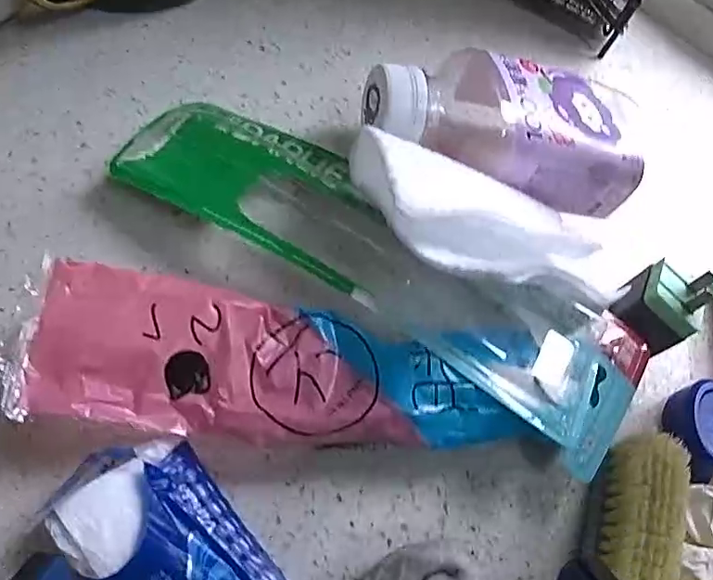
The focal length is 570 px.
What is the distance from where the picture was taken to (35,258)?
20.6 cm

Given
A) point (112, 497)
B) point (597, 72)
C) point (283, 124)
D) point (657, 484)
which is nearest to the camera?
point (112, 497)

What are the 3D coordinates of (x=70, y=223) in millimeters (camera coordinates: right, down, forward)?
(-119, -32, 217)

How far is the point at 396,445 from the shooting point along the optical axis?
0.627 feet

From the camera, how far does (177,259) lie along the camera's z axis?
0.220 m

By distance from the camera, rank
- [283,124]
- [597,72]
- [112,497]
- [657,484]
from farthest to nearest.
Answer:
[597,72], [283,124], [657,484], [112,497]

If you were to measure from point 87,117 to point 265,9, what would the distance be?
13.3cm

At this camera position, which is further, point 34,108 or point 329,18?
point 329,18

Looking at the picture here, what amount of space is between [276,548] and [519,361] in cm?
11.2

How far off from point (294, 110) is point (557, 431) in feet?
0.632

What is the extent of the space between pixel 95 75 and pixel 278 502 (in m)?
0.231

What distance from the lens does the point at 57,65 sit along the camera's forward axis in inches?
10.18

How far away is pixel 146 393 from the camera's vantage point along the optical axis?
16.6cm

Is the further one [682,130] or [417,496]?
[682,130]

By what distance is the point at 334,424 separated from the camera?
0.589ft

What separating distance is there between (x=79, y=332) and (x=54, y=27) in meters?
0.221

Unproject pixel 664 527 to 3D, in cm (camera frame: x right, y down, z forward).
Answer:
(12.4, 8.7, 18.5)

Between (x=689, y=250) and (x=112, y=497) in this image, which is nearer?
(x=112, y=497)

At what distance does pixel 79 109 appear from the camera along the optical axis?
0.247 m

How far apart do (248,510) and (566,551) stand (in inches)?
5.15

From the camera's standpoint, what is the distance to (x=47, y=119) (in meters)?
0.240

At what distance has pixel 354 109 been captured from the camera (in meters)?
0.285

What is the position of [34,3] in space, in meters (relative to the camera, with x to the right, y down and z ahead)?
(-0.167, -0.166, 0.244)
